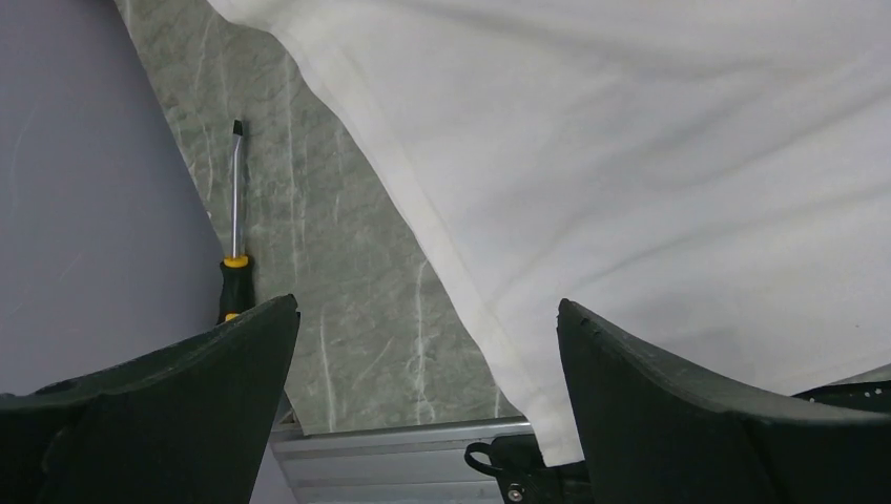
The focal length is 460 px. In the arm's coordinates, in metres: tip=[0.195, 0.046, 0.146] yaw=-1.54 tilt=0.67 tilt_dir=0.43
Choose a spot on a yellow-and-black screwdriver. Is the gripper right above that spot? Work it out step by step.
Yellow-and-black screwdriver: pixel (233, 243)
Going straight down, the gripper lands at: (502, 225)
Offset right in the picture ≈ -0.198 m
Offset up in the picture ≈ -0.026 m
Picture right, in the arm's axes = (cos(yaw), sin(yaw)) = (cos(-1.54), sin(-1.54)) = (0.031, -1.000)
Picture up, in the arm's axes = (-sin(yaw), cos(yaw)) = (1.000, 0.031)
Move = offset right × picture right + offset up × picture up = -0.198 × (0.031, -1.000) + (-0.026) × (1.000, 0.031) = (-0.032, 0.197) m
Goal = tip + move = (0.195, 0.046) + (-0.032, 0.197) = (0.163, 0.243) m
Distance to move = √((-0.032)² + 0.197²) = 0.200 m
Lined up (within 0.02 m)? 0.200 ≥ 0.02, so no
